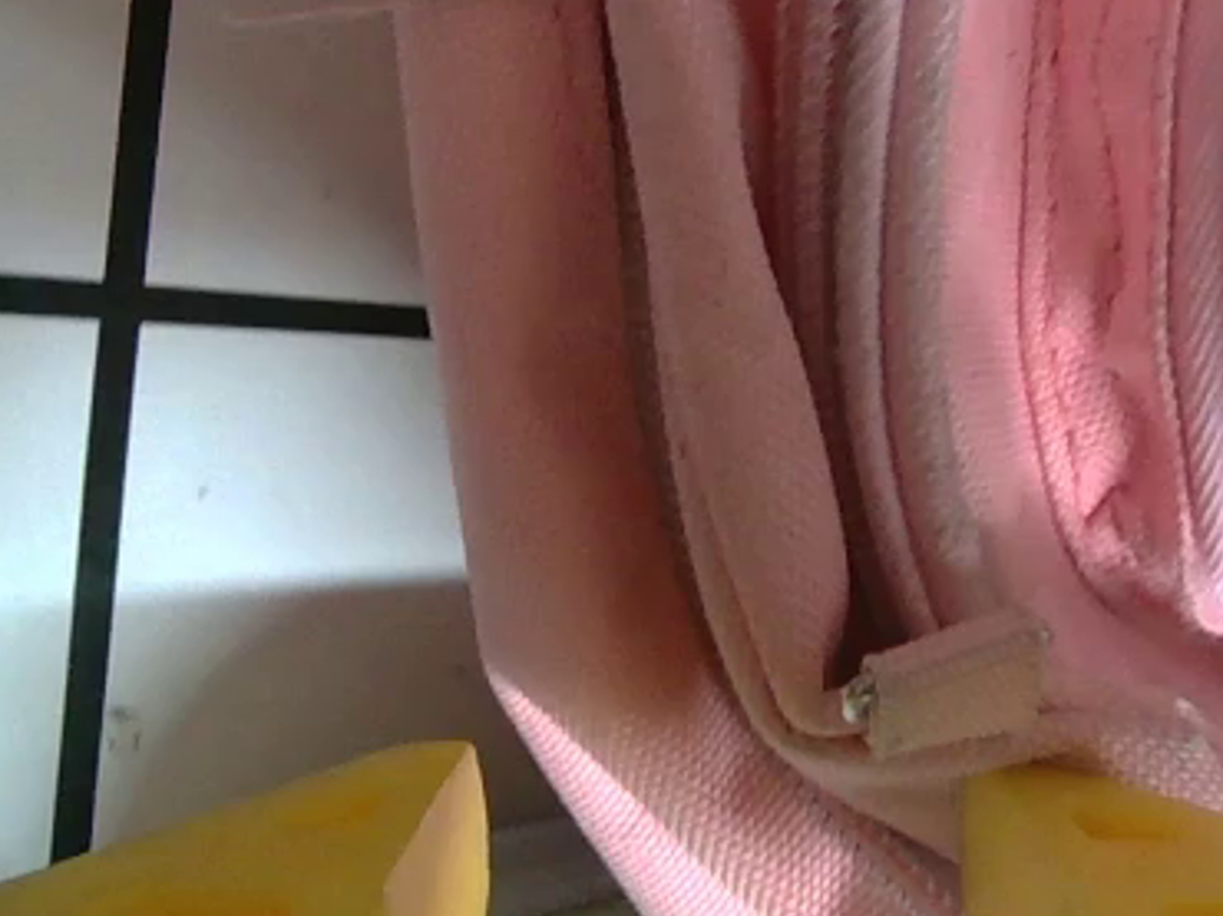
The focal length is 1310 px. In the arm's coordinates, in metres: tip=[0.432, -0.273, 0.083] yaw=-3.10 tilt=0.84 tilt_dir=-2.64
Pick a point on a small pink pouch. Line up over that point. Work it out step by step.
Small pink pouch: pixel (1056, 87)
Going straight down, the gripper lands at: (727, 811)
Offset right in the image: about 0.023 m
Offset up in the image: about 0.052 m
Image right, in the arm's axes = (cos(yaw), sin(yaw)) = (cos(-3.10), sin(-3.10)) = (-0.999, -0.042)
Image up, in the arm's axes = (-sin(yaw), cos(yaw)) = (0.042, -0.999)
Move = offset right * image right + offset up * image up = 0.023 * (-0.999, -0.042) + 0.052 * (0.042, -0.999) = (-0.021, -0.053) m
New position = tip + move = (0.432, -0.273) + (-0.021, -0.053) = (0.411, -0.326) m
Length of the move = sqrt((-0.021)^2 + (-0.053)^2) = 0.057 m
Lined up before moving (within 0.02 m)? 0.057 >= 0.02, so no
